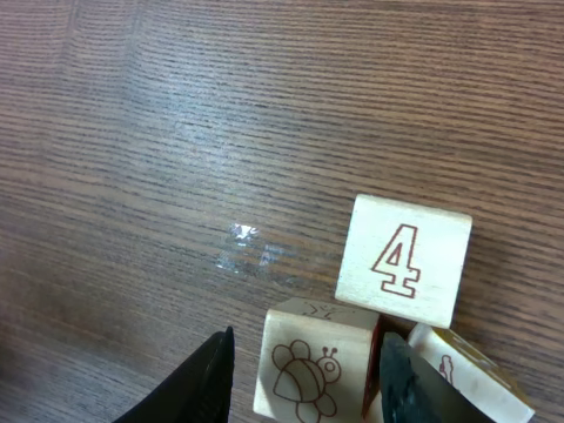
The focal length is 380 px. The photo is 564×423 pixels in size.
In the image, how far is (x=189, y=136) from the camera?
0.155m

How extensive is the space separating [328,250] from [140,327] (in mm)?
84

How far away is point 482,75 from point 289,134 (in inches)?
2.68

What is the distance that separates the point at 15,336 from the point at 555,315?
0.215 m

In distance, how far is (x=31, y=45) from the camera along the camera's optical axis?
18.6 cm

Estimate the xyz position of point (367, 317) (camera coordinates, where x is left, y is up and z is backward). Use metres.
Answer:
(-0.026, -0.032, -0.114)

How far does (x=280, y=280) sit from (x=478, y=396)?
7.2 cm

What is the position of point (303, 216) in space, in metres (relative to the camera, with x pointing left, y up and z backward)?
(-0.008, -0.002, -0.138)

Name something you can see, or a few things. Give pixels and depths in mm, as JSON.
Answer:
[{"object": "bee", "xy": [304, 354], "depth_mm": 103}]

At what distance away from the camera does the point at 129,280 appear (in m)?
0.160

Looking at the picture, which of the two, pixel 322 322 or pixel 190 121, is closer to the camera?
pixel 322 322

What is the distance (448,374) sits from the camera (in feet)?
0.301

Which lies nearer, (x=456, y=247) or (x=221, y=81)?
(x=456, y=247)

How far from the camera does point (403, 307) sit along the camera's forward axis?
96mm

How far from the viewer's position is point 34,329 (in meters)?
0.175

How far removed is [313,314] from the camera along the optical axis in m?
0.109

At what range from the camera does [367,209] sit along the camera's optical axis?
0.329 ft

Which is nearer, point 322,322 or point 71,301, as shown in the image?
point 322,322
